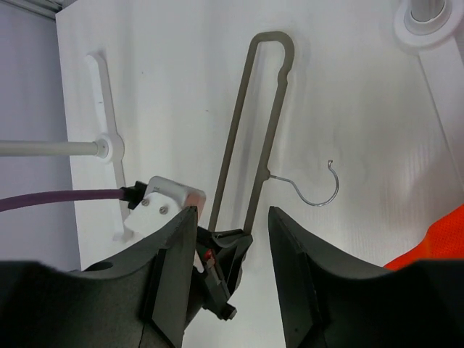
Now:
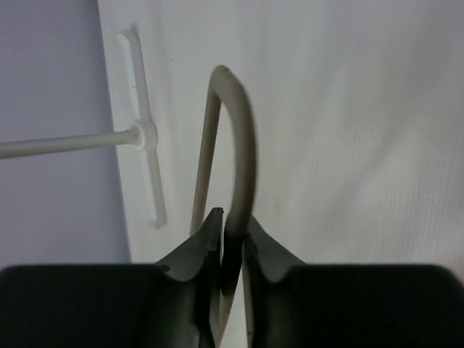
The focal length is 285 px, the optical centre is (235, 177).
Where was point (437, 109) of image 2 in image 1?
[367, 67]
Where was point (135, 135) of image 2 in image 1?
[103, 147]
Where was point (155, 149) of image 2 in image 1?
[121, 161]
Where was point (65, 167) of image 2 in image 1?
[10, 194]
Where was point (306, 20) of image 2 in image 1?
[266, 24]
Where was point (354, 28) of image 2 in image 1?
[303, 24]
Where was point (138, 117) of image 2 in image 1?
[105, 131]
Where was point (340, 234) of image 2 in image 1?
[314, 182]
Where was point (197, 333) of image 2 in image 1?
on the gripper
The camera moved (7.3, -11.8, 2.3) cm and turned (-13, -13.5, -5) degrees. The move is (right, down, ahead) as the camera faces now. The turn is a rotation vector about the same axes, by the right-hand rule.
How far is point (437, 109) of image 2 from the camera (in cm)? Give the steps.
In image 1: (367, 67)
Lens distortion: small
With the camera's turn undone = (367, 67) rotated by (13, 13.5, 5) degrees = (504, -25)
Disparity in y = -25 - 109 = -134 px
Pixels from centre = -25 - 177 = -202 px
Depth = (focal length * move down - pixels from centre * move ahead) / disparity = (285 * (-11.8) - (-202) * 2.3) / (-134) = (-3363 - (-464.6)) / (-134) = -2898.4 / (-134) = 21.6 cm
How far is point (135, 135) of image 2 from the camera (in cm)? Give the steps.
In image 1: (103, 147)
Lens distortion: small
With the camera's turn undone = (103, 147) rotated by (13, 13.5, 5) degrees = (179, 75)
Disparity in y = 75 - 135 = -60 px
Pixels from centre = 75 - 177 = -102 px
Depth = (focal length * move down - pixels from centre * move ahead) / disparity = (285 * (-11.8) - (-102) * 2.3) / (-60) = (-3363 - (-234.6)) / (-60) = -3128.4 / (-60) = 52.1 cm
